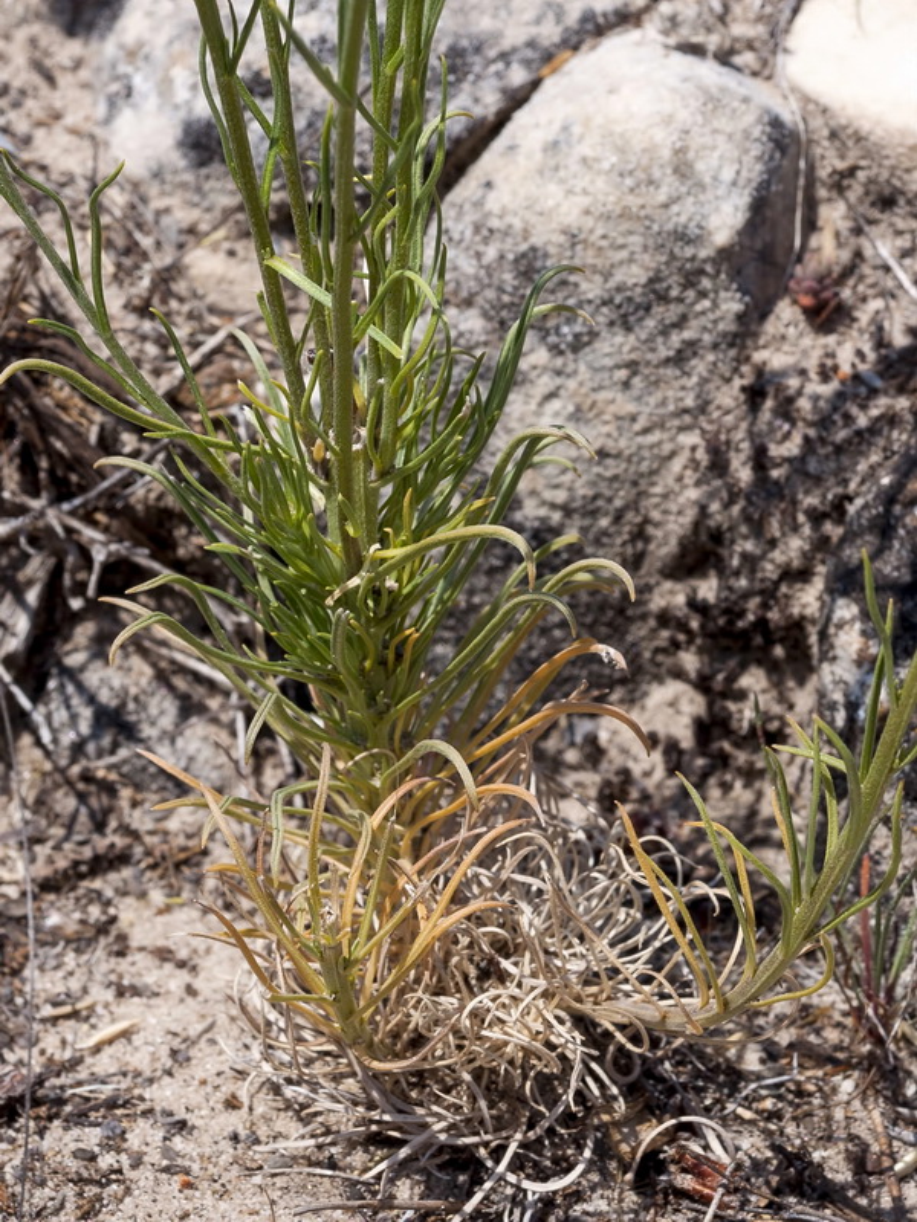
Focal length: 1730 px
[request] Need the closer of the gray rock at column 648, row 272 and the dry stick at column 379, row 1205 to the camera.
[reply] dry stick
[request] Is the surface at column 752, row 119 nearer than 24 cm to the camera or not? Reply YES or NO.
[reply] NO
[request] Where along the depth axis is the surface at column 178, row 190, counting from the camera (cm)? Just the number.
[reply] 53.9
